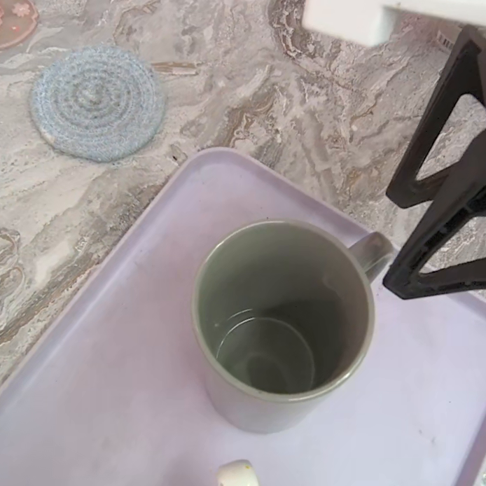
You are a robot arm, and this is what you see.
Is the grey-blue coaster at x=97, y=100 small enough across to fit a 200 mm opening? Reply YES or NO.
YES
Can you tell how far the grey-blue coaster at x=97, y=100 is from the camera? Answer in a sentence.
The grey-blue coaster at x=97, y=100 is at a depth of 376 mm.
